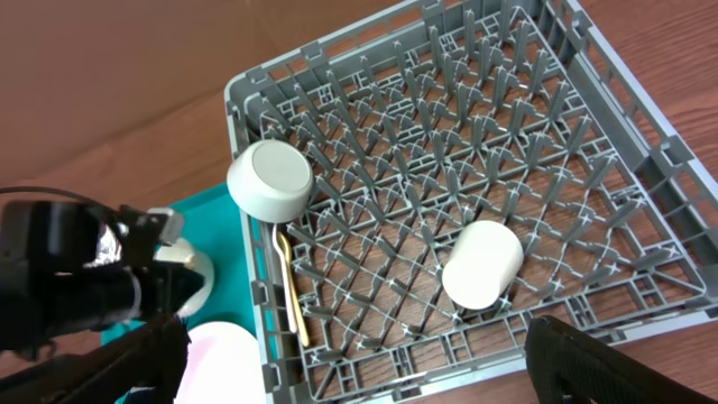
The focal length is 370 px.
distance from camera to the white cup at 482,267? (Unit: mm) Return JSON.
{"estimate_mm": 349}
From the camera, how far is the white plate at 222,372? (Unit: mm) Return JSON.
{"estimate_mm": 507}
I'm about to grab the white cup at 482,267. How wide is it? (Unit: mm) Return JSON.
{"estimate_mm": 63}
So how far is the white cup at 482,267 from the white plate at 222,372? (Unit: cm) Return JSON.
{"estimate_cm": 38.8}
